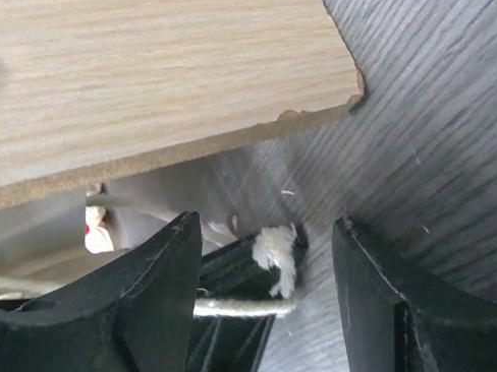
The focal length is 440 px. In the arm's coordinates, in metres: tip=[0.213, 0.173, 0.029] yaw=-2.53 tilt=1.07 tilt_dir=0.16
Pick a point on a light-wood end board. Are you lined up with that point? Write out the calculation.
Light-wood end board: at (145, 36)
Spot straight below the gripper: (322, 208)
Offset right in the image ≈ -0.001 m
Offset up in the image ≈ 0.066 m
Image right, in the arm's axes = (cos(yaw), sin(yaw)) = (cos(-2.53), sin(-2.53)) = (-0.819, -0.574)
Image up, in the arm's axes = (-sin(yaw), cos(yaw)) = (0.574, -0.819)
Move = offset right * image right + offset up * image up = -0.001 * (-0.819, -0.574) + 0.066 * (0.574, -0.819) = (0.039, -0.053) m
New position = tip + move = (0.213, 0.173) + (0.039, -0.053) = (0.252, 0.120) m
Distance to move = sqrt(0.039^2 + (-0.053)^2) = 0.066 m
Lined up (within 0.02 m)? 0.066 >= 0.02, so no
